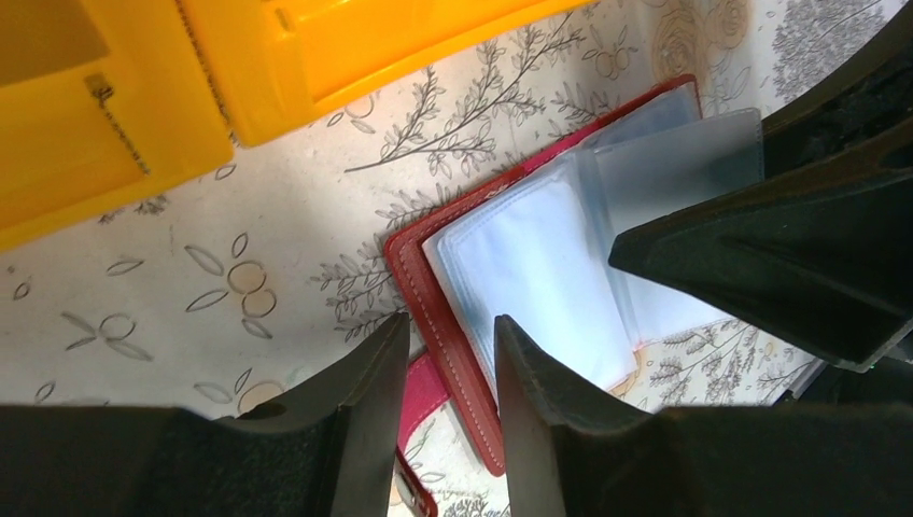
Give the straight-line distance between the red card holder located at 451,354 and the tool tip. That's about 16mm.
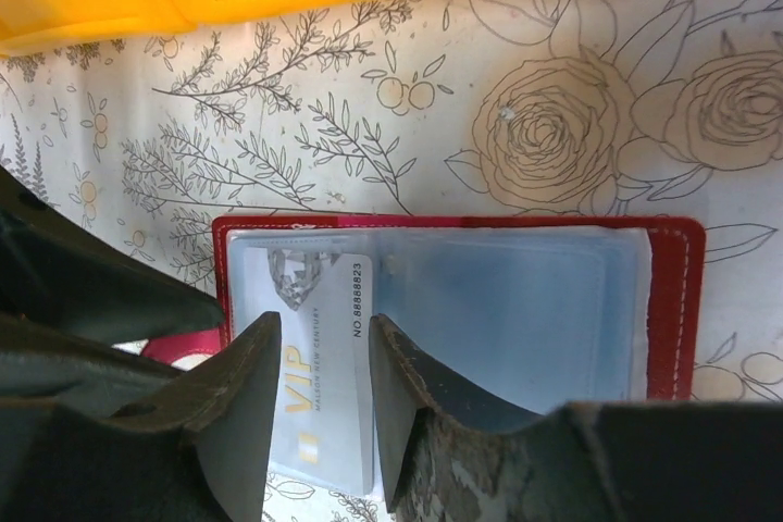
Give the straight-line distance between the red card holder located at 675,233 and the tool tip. That's about 98mm.
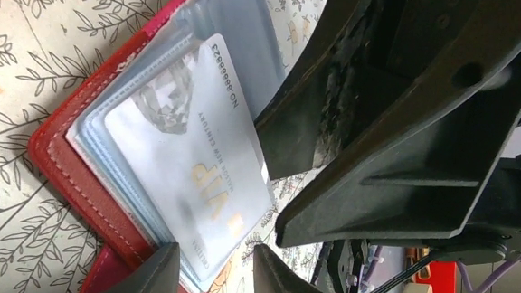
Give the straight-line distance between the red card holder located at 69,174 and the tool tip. That's about 63mm.
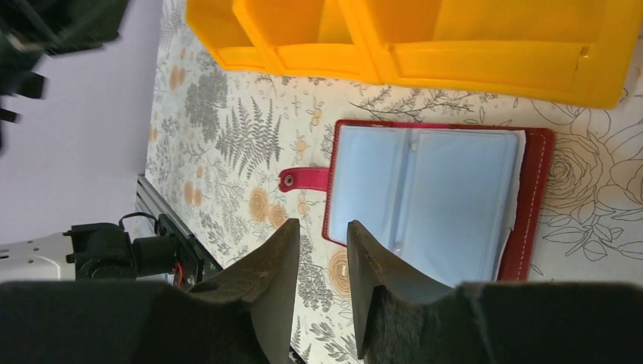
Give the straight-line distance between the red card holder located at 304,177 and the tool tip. That's about 151mm.
